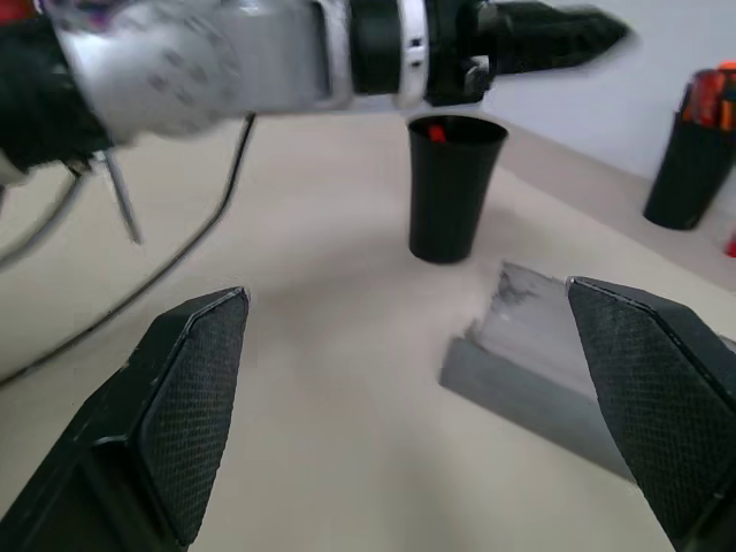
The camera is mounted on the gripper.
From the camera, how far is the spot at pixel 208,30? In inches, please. 7.6 in
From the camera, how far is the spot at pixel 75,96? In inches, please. 7.4 in
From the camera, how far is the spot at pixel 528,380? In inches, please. 10.2 in
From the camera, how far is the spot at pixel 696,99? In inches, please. 18.0 in
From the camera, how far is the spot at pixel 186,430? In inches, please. 2.7 in
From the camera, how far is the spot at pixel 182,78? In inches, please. 7.7 in
